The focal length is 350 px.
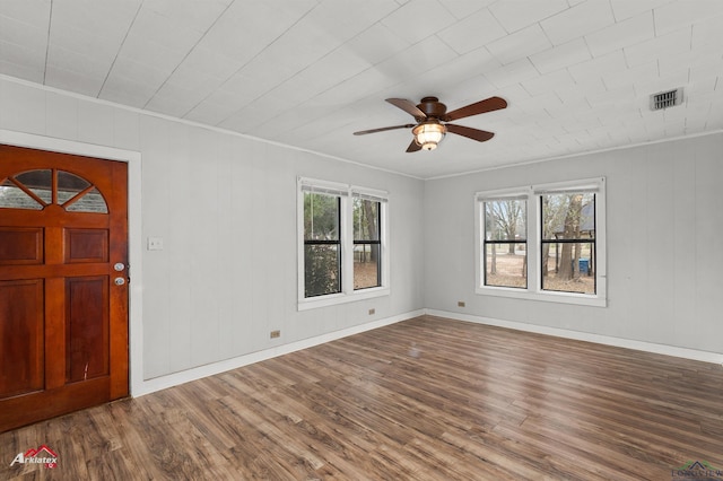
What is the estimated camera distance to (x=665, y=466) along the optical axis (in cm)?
210

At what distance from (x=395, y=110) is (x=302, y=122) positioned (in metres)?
0.99

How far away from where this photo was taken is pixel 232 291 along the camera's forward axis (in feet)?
12.5

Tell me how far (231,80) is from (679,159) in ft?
16.4

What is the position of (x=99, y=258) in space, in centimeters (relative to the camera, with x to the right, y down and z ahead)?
(-225, 15, 299)

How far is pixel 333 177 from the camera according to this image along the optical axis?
4934 millimetres

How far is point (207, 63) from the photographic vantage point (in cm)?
238

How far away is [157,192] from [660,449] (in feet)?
14.5

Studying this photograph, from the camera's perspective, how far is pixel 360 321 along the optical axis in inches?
209

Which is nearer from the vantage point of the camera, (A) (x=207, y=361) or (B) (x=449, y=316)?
(A) (x=207, y=361)

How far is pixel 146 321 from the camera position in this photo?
3.19m

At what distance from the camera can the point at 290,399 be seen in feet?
9.99

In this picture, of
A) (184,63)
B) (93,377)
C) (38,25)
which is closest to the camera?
(38,25)

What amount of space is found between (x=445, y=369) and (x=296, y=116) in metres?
3.02

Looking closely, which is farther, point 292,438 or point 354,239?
point 354,239

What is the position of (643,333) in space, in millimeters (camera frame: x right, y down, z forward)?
(3546, 1172, 4375)

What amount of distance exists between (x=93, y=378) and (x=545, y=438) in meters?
3.57

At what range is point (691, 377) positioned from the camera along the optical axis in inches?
137

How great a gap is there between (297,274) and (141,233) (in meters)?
1.81

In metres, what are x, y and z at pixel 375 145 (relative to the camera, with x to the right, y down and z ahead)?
(0.18, -1.19, 4.34)

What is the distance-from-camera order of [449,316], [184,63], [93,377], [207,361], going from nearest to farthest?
[184,63], [93,377], [207,361], [449,316]

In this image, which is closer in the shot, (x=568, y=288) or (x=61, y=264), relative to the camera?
(x=61, y=264)

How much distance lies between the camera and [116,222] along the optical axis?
3066 millimetres
